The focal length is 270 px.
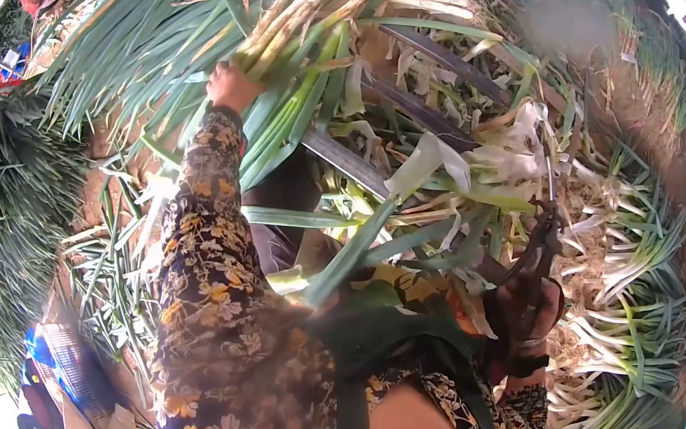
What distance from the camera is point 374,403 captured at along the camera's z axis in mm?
184

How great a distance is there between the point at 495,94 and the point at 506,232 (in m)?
0.492

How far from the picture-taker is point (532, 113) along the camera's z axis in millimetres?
487

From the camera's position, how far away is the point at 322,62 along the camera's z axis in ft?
1.560

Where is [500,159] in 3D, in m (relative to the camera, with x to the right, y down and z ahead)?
(0.307, -0.103, 0.460)

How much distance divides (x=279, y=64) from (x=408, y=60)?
572 millimetres

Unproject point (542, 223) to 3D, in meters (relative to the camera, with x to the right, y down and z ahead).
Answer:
(0.297, 0.016, 0.328)

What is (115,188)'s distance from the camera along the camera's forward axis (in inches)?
33.06

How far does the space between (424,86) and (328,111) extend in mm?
470

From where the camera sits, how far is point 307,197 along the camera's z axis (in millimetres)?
745

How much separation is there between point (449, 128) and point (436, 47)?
0.705 ft

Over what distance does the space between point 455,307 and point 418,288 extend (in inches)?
4.84

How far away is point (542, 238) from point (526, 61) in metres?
0.504

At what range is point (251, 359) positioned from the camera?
0.160 m

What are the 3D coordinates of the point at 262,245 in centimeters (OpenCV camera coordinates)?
(-14.0, 5.4, 45.9)

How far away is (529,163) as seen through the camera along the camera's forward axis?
1.449ft

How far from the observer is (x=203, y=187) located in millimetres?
273

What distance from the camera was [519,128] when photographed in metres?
0.509
